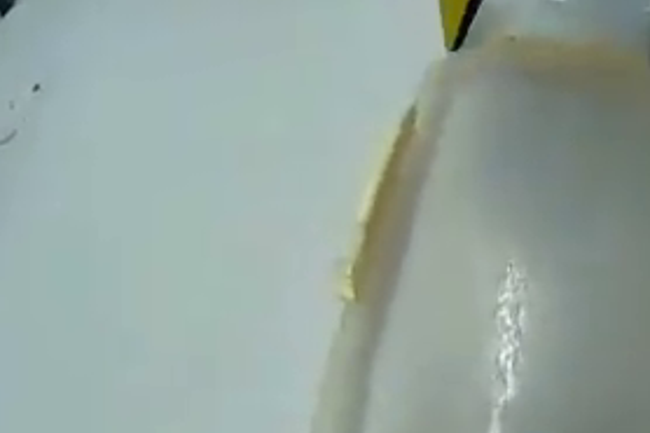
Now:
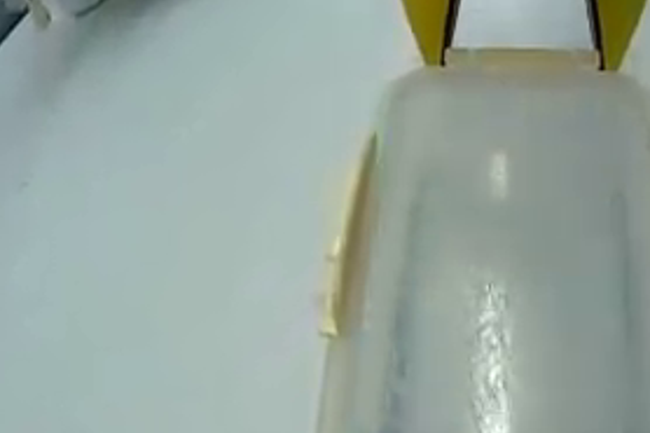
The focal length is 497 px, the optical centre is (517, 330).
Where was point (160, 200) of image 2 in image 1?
out of view
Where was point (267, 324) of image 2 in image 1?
out of view
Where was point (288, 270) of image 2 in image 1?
out of view
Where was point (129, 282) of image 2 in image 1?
out of view
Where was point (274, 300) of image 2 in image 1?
out of view
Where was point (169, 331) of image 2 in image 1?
out of view
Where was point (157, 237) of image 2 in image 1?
out of view
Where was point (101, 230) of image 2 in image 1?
out of view
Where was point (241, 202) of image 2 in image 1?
out of view
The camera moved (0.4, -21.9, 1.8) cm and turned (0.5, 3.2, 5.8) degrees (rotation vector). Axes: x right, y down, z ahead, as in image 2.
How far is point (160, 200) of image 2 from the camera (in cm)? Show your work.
Match in image 1: out of view, so can't triangulate
Depth ≈ 24.8 cm
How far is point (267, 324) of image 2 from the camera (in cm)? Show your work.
Match in image 1: out of view, so can't triangulate
Depth ≈ 21.8 cm
